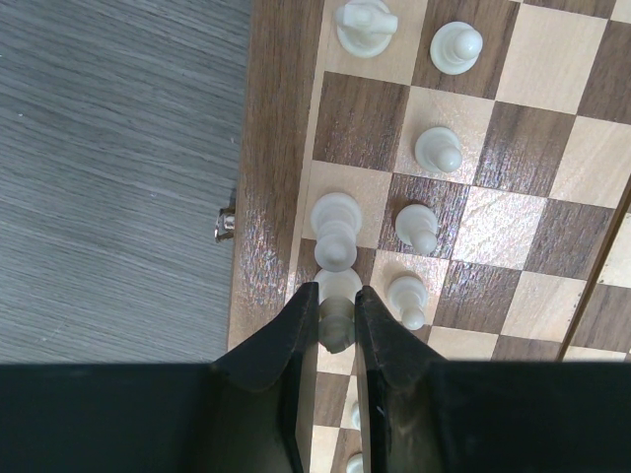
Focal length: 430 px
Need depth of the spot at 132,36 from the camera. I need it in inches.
6.6 inches
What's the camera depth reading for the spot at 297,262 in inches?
6.7 inches
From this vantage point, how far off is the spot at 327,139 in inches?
6.0 inches
